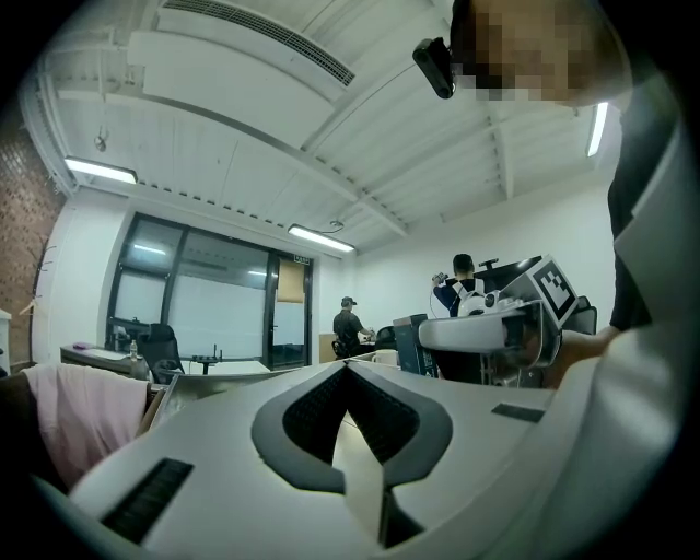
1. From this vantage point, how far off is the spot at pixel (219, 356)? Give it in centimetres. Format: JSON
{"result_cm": 213.3}
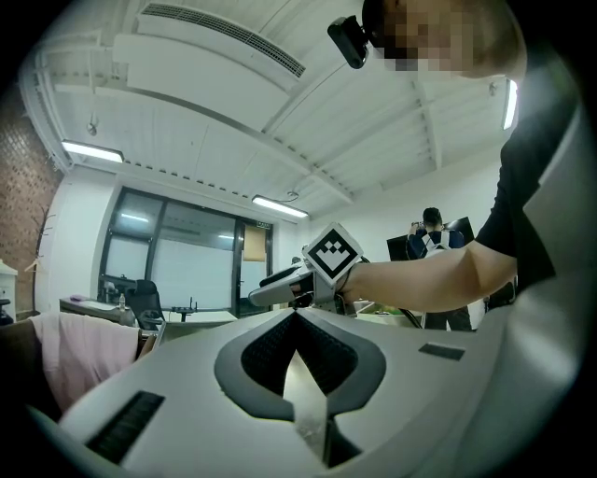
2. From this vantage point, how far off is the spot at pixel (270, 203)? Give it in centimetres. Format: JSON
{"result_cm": 222.9}
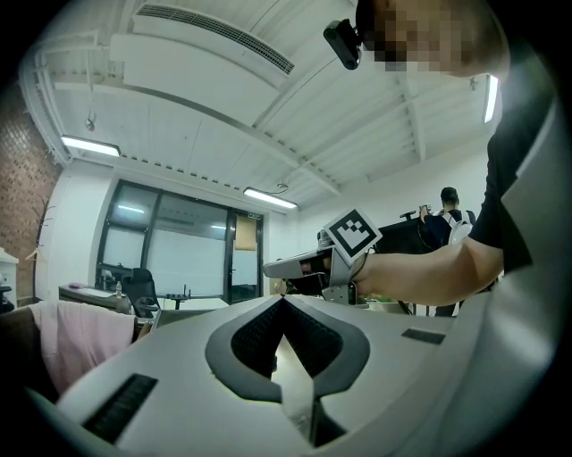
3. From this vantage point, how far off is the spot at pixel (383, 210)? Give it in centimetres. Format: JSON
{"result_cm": 226.4}
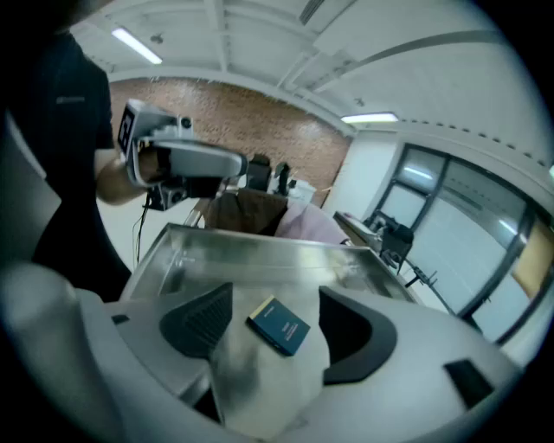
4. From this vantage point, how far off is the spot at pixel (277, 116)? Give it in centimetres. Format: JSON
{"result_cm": 250.6}
